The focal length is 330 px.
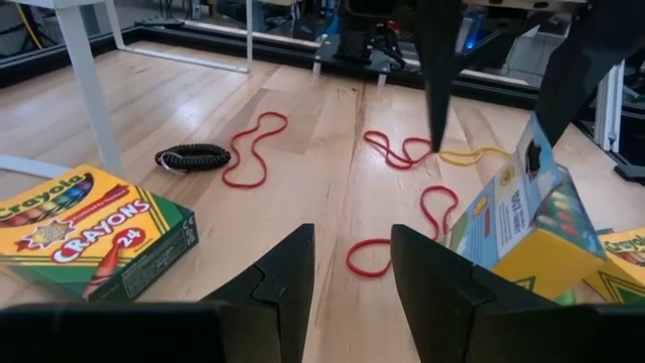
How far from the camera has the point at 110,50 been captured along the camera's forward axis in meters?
0.492

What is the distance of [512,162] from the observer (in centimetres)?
16.5

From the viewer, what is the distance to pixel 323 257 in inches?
8.71

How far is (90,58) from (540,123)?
25.5cm

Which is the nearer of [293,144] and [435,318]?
[435,318]

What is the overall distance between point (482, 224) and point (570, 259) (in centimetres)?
4.8

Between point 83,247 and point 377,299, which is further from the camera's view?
point 377,299

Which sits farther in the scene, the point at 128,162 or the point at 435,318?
the point at 128,162

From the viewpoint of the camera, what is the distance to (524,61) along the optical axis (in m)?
3.386

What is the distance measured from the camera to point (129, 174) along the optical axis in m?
0.265

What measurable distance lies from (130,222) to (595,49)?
245 millimetres

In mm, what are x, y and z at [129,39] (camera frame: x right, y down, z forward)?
(-320, -236, 529)

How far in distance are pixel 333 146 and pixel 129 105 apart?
0.232m

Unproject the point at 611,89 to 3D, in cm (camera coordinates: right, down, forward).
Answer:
(40.4, -13.4, 45.6)

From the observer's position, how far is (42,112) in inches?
12.86

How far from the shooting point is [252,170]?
291 mm

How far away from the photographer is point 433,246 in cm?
8.5
